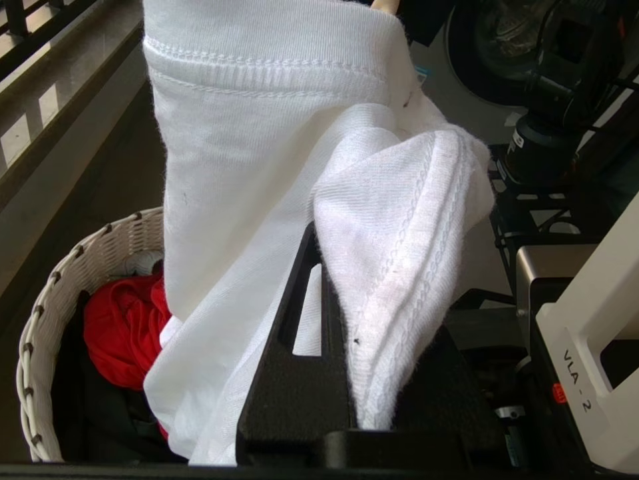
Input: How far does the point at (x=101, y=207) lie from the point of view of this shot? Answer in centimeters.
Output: 94.7 cm.
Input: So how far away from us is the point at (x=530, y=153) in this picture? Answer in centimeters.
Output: 60.1 cm.
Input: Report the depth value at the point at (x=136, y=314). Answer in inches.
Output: 18.1 in.
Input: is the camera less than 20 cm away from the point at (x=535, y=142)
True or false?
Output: False.
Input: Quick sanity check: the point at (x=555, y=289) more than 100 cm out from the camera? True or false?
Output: False.
